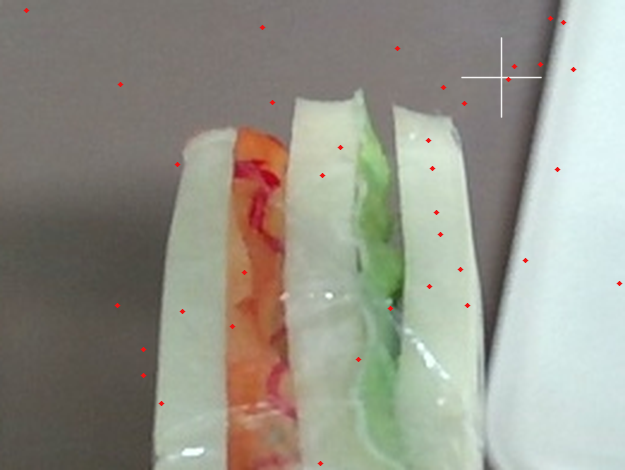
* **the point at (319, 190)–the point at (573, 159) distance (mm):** 204
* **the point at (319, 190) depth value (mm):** 132
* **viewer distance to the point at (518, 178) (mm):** 322
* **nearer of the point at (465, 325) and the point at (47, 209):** point at (465, 325)
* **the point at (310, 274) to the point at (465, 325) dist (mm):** 23
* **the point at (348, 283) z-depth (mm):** 126
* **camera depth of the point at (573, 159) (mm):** 314
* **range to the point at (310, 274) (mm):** 125
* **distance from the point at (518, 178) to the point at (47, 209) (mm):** 164
